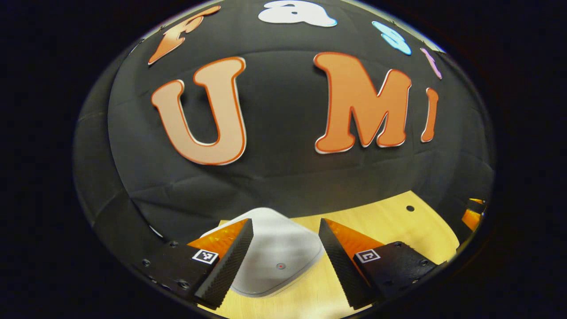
pixel <291, 242> distance to camera: 0.248 m
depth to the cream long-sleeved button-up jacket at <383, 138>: No cream long-sleeved button-up jacket in view
pixel <284, 170> distance from viewpoint: 0.443 m
